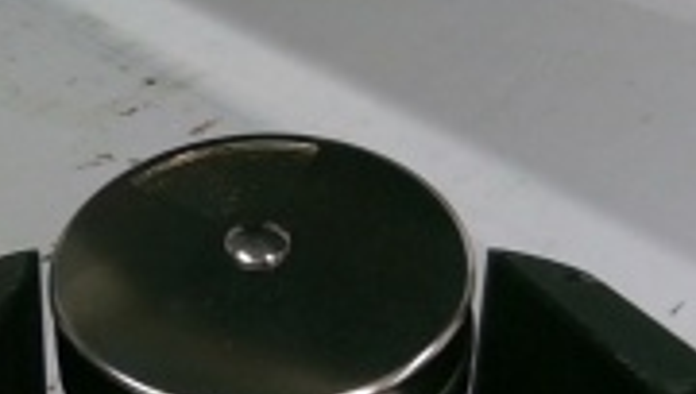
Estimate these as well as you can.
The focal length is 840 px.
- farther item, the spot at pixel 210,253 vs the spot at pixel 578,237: The spot at pixel 578,237.
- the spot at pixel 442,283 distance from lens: 0.071 meters.
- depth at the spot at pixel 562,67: 0.265 meters.
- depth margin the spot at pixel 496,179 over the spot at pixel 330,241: 0.147 meters.
